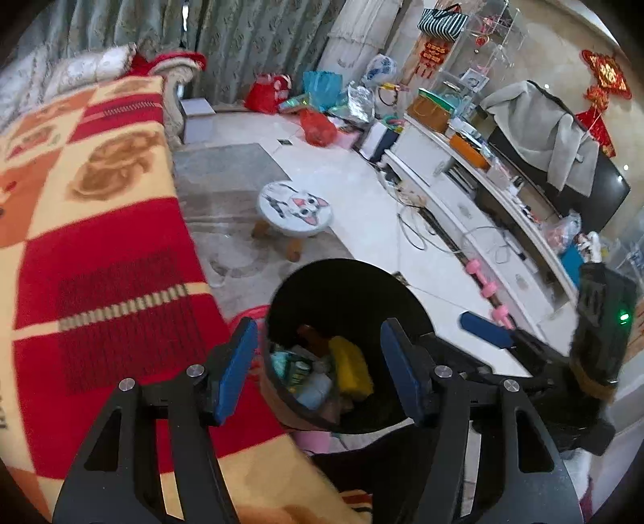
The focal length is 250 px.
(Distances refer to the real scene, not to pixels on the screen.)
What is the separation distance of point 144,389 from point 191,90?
2186 mm

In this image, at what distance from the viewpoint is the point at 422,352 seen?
88mm

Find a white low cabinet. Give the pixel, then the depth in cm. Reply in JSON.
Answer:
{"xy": [463, 202], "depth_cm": 126.4}

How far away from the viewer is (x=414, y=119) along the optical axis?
1300 mm

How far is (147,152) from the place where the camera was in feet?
0.950

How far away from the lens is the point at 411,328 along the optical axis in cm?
30.4

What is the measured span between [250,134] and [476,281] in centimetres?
167.8

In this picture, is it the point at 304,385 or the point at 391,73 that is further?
the point at 391,73

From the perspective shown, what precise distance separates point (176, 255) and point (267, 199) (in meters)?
0.630

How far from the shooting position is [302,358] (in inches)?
14.35

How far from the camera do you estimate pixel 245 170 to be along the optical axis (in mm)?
1150

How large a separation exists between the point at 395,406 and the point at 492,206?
1.421m

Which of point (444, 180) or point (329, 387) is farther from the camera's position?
point (444, 180)

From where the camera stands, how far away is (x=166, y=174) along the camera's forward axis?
279mm

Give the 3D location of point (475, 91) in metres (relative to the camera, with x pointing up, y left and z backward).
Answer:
(1.123, -1.022, -1.081)

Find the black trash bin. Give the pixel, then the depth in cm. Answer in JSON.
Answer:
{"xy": [341, 282], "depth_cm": 32.9}

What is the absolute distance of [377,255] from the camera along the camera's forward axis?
1.085m

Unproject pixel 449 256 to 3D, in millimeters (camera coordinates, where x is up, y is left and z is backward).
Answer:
(39, -757, -1297)

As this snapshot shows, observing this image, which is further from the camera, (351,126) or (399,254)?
(351,126)
